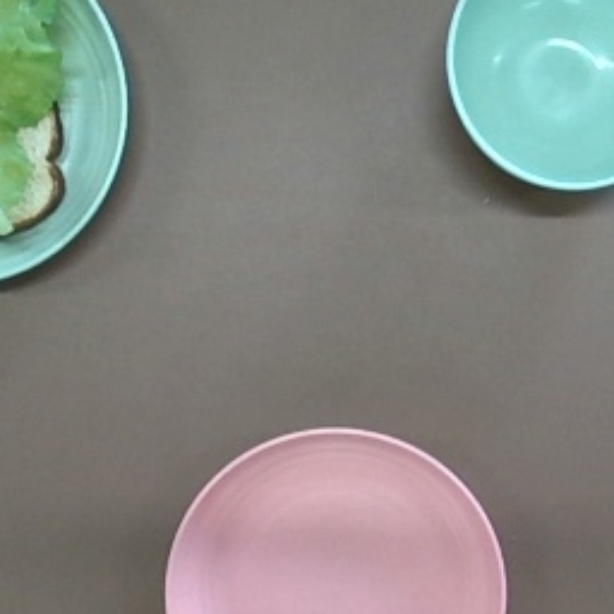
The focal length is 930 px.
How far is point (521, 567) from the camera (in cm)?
56.0
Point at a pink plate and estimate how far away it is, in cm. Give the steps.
Position in the image: (334, 567)
Edge pixels: (166, 593), (504, 593)
Span in pixels = 504 - 166 = 338 px
Actual span ≈ 19.7 cm
Distance from the camera = focal length · actual span / span in pixels = 930 · 19.7 / 338 = 54.2 cm
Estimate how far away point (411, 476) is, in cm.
54.7
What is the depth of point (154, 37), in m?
0.522
